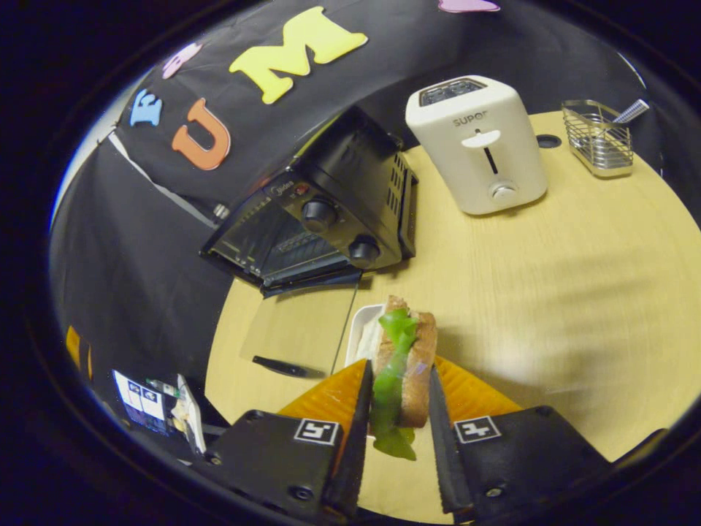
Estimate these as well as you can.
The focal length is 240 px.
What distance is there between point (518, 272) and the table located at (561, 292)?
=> approximately 5.4 centimetres
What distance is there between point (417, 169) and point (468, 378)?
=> approximately 41.1 centimetres
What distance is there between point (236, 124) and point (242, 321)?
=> approximately 67.7 centimetres
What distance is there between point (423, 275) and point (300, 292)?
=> approximately 25.7 centimetres
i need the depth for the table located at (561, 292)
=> approximately 14.7 centimetres
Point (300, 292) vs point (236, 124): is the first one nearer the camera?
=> yes
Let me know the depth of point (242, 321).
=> approximately 60.1 centimetres
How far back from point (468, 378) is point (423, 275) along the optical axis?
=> approximately 17.5 centimetres
